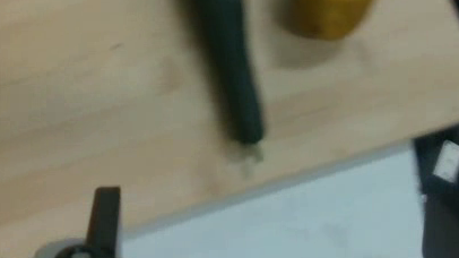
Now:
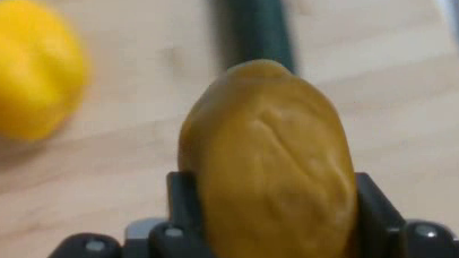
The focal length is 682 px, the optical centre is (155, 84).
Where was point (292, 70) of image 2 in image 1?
out of view
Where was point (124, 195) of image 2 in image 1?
out of view
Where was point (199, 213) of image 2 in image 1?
out of view
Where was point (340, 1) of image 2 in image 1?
out of view
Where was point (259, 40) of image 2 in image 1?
out of view
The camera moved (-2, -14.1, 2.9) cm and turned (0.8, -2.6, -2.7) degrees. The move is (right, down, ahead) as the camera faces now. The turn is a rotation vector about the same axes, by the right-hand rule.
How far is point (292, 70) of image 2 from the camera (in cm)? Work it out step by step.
Match in image 1: out of view, so can't triangulate
Depth by eye ≈ 41.8 cm
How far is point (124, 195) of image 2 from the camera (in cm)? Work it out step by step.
Match in image 1: out of view, so can't triangulate
Depth by eye ≈ 42.2 cm
